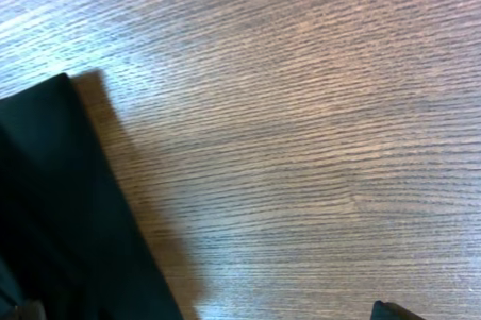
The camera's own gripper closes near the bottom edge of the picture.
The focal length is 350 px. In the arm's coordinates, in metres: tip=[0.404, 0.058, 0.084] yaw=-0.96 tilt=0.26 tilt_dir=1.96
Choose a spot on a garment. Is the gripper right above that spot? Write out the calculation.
Garment: pixel (7, 224)
Spot straight below the gripper: (263, 192)
Gap right in the picture ≈ -0.132 m
Gap up in the picture ≈ -0.018 m
Picture right, in the arm's axes = (cos(yaw), sin(yaw)) = (cos(-0.96), sin(-0.96)) = (0.574, -0.819)
Picture up, in the arm's axes = (-sin(yaw), cos(yaw)) = (0.819, 0.574)
Move = gap right · picture right + gap up · picture up = -0.132 · (0.574, -0.819) + (-0.018) · (0.819, 0.574) = (-0.091, 0.098) m
Goal = tip + move = (0.404, 0.058) + (-0.091, 0.098) = (0.313, 0.156) m
Distance to move = √((-0.091)² + 0.098²) = 0.134 m
Lined up (within 0.02 m)? 0.134 ≥ 0.02, so no
